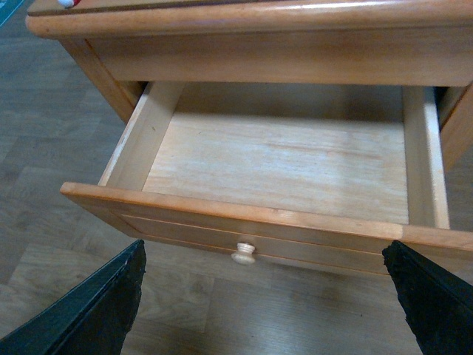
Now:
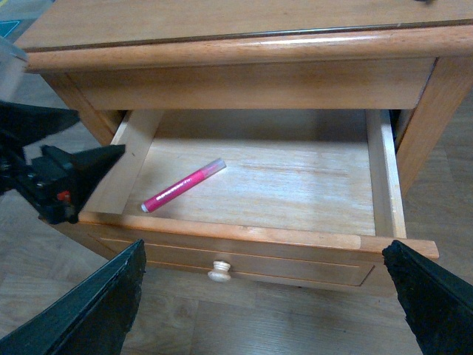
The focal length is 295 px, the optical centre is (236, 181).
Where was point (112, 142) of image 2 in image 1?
[132, 115]
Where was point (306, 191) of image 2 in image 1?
[334, 173]
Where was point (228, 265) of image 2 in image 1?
[252, 248]
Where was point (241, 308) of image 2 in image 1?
[257, 287]
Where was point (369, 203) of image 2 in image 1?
[402, 189]
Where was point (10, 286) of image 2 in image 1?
[32, 255]
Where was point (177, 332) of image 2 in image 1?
[192, 307]
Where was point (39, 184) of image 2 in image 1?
moved
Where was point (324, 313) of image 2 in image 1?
[341, 297]
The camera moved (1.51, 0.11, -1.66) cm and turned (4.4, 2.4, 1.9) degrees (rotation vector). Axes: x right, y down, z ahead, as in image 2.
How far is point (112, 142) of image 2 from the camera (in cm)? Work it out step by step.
In image 1: (132, 115)
Lens distortion: small
Corrected for the turn = (132, 115) rotated by (-4.4, -2.4, -1.9) degrees = (118, 141)
Disparity in x = 118 - 112 = 6 px, too small to triangulate
Estimated depth ≈ 39.5 cm
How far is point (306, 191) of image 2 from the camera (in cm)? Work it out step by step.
In image 1: (334, 173)
Lens distortion: small
Corrected for the turn = (334, 173) rotated by (-4.4, -2.4, -1.9) degrees = (321, 193)
Disparity in x = 321 - 306 = 15 px
Pixels from centre = 321 - 236 = 85 px
Depth = (focal length · move right - pixels from centre · move ahead) / disparity = (295 · 1.51 - 85 · (-1.66)) / 15 = (445.45 - (-141.1)) / 15 = 586.55 / 15 = 39.1 cm
